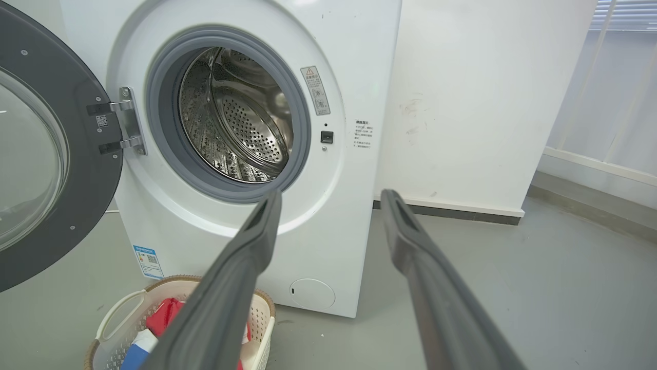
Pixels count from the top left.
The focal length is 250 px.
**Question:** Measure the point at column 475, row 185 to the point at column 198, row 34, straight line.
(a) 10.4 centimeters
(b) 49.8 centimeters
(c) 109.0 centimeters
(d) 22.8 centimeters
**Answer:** (c) 109.0 centimeters

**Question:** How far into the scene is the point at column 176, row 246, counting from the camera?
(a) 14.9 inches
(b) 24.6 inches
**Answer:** (b) 24.6 inches

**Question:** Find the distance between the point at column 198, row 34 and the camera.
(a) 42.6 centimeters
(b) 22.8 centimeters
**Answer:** (a) 42.6 centimeters

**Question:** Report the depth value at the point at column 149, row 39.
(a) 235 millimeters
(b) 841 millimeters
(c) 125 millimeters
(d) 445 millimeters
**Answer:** (d) 445 millimeters

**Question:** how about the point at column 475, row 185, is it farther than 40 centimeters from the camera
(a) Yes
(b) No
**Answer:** (a) Yes

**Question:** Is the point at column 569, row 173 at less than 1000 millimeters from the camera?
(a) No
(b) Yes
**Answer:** (a) No

